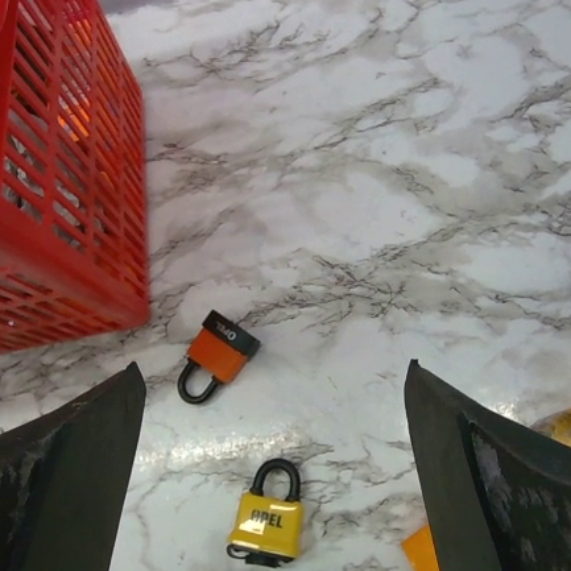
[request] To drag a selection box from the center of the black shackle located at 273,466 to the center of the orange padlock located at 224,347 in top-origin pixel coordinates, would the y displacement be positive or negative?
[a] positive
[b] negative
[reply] [b] negative
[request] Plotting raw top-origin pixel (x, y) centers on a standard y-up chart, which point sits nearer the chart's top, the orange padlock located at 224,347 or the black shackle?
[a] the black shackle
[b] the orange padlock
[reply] [a] the black shackle
